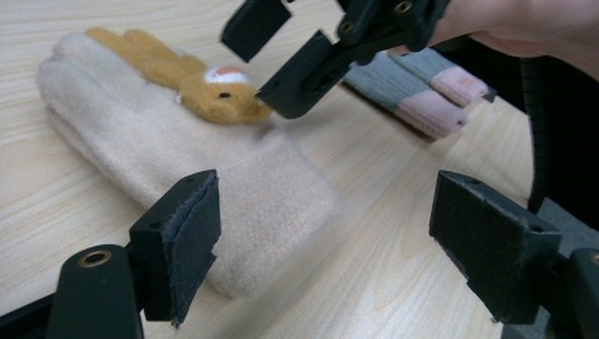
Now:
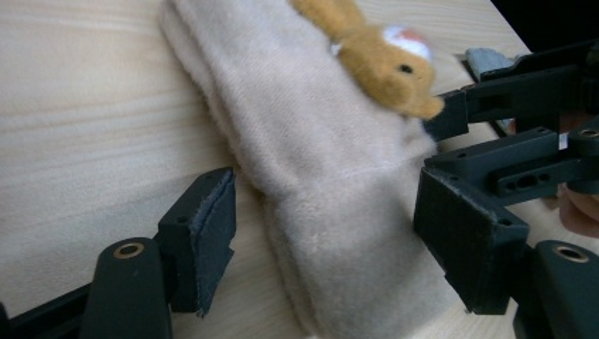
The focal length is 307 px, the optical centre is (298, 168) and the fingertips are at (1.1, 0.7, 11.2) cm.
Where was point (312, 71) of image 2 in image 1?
[163, 120]
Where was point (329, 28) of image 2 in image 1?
[174, 85]
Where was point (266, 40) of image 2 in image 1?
[122, 113]
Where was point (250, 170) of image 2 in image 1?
[142, 202]
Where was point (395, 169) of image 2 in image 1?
[252, 159]
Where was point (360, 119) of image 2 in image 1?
[207, 138]
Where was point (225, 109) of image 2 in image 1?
[107, 170]
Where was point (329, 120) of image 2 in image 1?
[183, 148]
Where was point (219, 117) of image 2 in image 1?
[109, 176]
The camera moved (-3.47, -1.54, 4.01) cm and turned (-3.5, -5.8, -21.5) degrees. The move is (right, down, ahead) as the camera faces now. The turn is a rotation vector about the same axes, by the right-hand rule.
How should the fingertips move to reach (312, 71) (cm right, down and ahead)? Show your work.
Same point in image 1: (163, 120)
Lens distortion: small
Corrected for the turn = (163, 120) rotated by (3.5, 5.8, 21.5) degrees = (226, 63)
Shift in x = 226 − 312 = -86 px
Pixels from centre = 226 − 298 = -72 px
Depth = (focal length × move right − pixels from centre × move ahead) ÷ shift = (307 × (-3.47) − (-72) × 4.01) ÷ (-86) = (-1065.29 − (-288.72)) ÷ (-86) = -776.57 ÷ (-86) = 9.0 cm
Right of the camera = (x − centre x) × depth ÷ focal length = (312 − 298) × 9.0 ÷ 307 = 0.4 cm
Down from the camera = (y − centre y) × depth ÷ focal length = (71 − 168) × 9.0 ÷ 307 = -2.8 cm
From the fingertips = (right, down, depth) − fingertips = (0.4, -2.8, 9.0) − (1.1, 0.7, 11.2) = (-0.7, -3.5, -2.2) cm
If I closed now, would that point be between the fingertips? no
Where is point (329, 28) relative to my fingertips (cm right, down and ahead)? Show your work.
Same point in image 1: (174, 85)
Lens distortion: small
Corrected for the turn = (174, 85) rotated by (3.5, 5.8, 21.5) degrees = (247, 34)
Shift in x = 247 − 329 = -82 px
Pixels from centre = 247 − 298 = -51 px
Depth = (focal length × move right − pixels from centre × move ahead) ÷ shift = (307 × (-3.47) − (-51) × 4.01) ÷ (-82) = (-1065.29 − (-204.51)) ÷ (-82) = -860.78 ÷ (-82) = 10.5 cm
Right of the camera = (x − centre x) × depth ÷ focal length = (329 − 298) × 10.5 ÷ 307 = 1.1 cm
Down from the camera = (y − centre y) × depth ÷ focal length = (28 − 168) × 10.5 ÷ 307 = -4.8 cm
From the fingertips = (right, down, depth) − fingertips = (1.1, -4.8, 10.5) − (1.1, 0.7, 11.2) = (0.0, -5.5, -0.7) cm
If I closed now, would that point be between the fingertips? no
